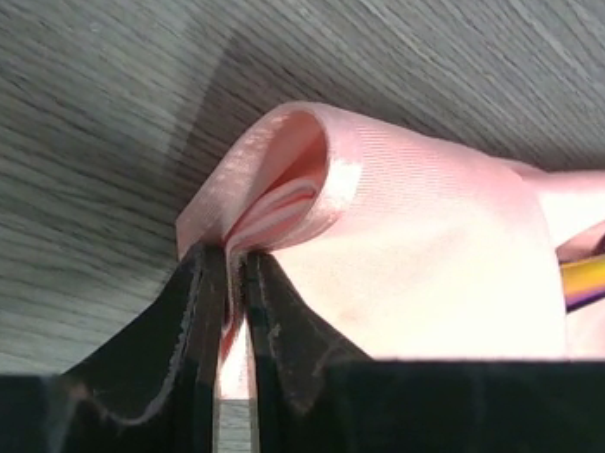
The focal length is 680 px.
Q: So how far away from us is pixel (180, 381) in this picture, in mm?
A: 80 mm.
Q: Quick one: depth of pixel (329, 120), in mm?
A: 140 mm.
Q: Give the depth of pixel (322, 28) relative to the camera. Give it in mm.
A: 146 mm.
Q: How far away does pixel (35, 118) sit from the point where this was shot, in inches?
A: 4.6 in.
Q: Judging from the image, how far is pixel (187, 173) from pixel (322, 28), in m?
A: 0.043 m.
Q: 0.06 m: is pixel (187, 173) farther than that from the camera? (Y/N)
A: Y.
